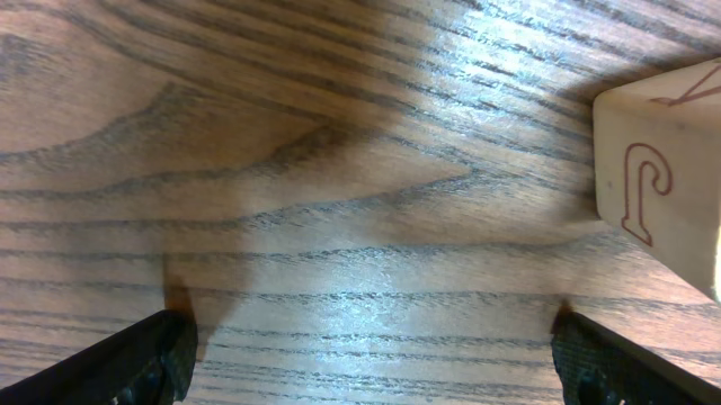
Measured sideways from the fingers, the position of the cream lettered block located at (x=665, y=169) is 4.8 cm right.
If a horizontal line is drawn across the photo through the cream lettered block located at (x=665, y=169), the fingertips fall below it.
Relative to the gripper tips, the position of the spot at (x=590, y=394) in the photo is lower.
